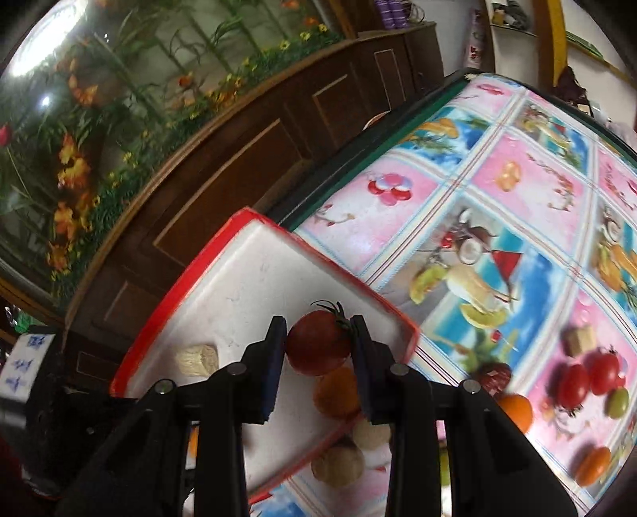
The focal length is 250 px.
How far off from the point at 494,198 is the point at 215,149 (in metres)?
0.803

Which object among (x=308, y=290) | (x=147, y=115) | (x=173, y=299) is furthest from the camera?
(x=147, y=115)

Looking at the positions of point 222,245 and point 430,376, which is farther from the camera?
point 222,245

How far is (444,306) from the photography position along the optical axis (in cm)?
15.8

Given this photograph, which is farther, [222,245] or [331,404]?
[222,245]

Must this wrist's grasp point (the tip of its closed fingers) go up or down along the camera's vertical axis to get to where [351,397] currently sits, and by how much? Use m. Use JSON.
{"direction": "down", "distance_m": 0.041}

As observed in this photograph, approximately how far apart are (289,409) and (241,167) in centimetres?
83.9

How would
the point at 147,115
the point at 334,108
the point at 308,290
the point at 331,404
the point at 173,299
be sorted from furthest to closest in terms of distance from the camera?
the point at 334,108 → the point at 147,115 → the point at 173,299 → the point at 308,290 → the point at 331,404

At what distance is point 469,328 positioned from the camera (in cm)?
14.4

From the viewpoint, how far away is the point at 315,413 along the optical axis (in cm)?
14.9

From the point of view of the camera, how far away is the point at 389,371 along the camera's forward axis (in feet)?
0.266

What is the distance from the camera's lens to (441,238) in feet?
0.592

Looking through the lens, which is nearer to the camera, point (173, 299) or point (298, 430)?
point (298, 430)

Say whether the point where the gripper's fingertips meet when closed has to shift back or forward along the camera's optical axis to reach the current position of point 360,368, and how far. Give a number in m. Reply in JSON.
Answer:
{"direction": "back", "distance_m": 0.035}

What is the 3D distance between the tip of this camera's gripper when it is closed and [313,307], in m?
0.060

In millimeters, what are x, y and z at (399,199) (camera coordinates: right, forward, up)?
(76, 210, 57)

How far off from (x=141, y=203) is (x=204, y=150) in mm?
272

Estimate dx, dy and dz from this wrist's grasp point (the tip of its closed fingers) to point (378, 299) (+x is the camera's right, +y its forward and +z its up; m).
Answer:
(0.038, 0.020, 0.013)

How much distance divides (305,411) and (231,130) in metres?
0.836

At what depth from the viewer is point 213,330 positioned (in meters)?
0.210

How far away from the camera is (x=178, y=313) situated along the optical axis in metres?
0.229

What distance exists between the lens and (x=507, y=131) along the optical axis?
196 mm

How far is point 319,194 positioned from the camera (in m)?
0.250

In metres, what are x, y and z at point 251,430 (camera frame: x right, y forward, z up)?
(-0.051, 0.154, -0.133)

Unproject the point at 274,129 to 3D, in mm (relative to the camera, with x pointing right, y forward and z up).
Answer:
(-154, 815, 499)

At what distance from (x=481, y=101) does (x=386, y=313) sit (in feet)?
1.065

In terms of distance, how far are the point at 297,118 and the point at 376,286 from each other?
89.3 centimetres
